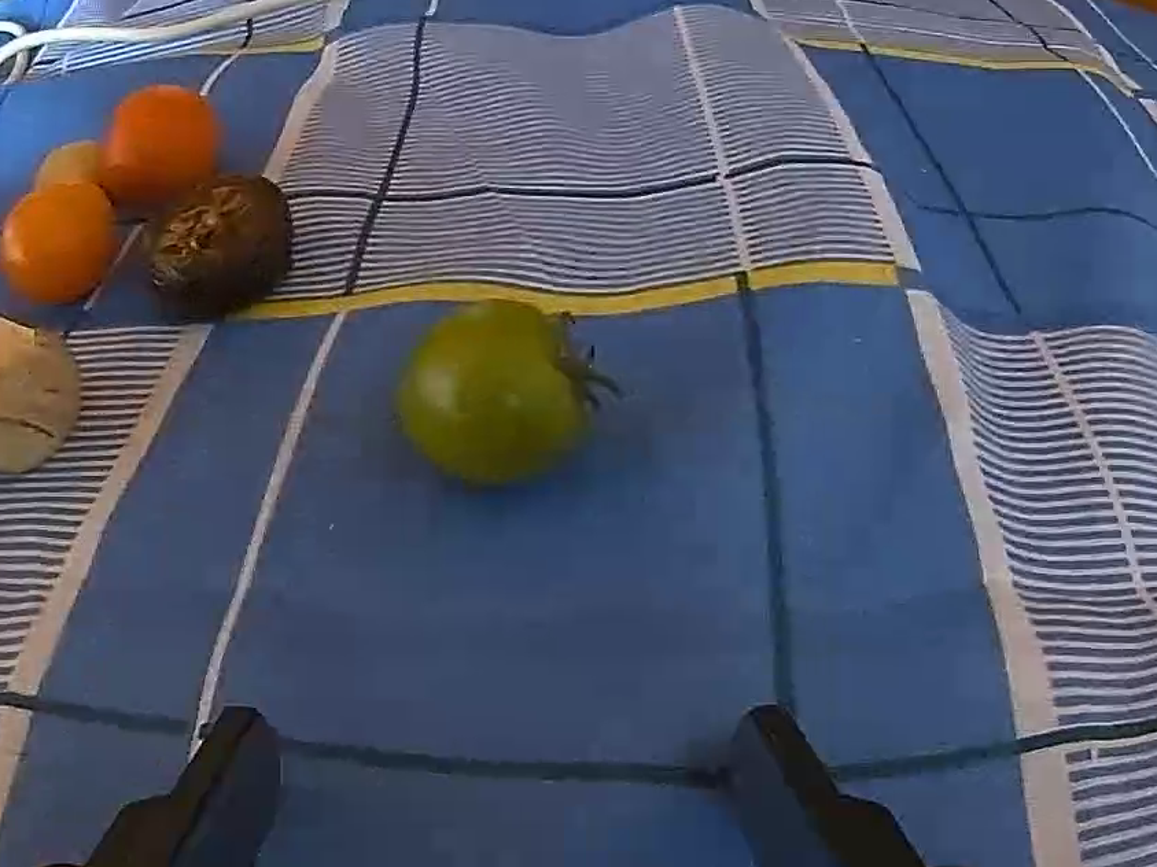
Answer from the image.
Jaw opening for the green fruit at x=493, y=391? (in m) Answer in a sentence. For the green fruit at x=493, y=391, the width is 0.034 metres.
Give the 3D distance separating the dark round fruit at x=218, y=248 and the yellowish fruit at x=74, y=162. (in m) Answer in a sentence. Taking depth into account, the dark round fruit at x=218, y=248 and the yellowish fruit at x=74, y=162 are 0.086 metres apart.
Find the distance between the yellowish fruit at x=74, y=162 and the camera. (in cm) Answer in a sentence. The estimated depth of the yellowish fruit at x=74, y=162 from the camera is 22.0 centimetres.
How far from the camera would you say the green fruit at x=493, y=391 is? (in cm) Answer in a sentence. In camera coordinates, the green fruit at x=493, y=391 has a depth of 13.8 centimetres.
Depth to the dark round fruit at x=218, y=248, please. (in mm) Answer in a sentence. The z-distance from the camera to the dark round fruit at x=218, y=248 is 183 millimetres.
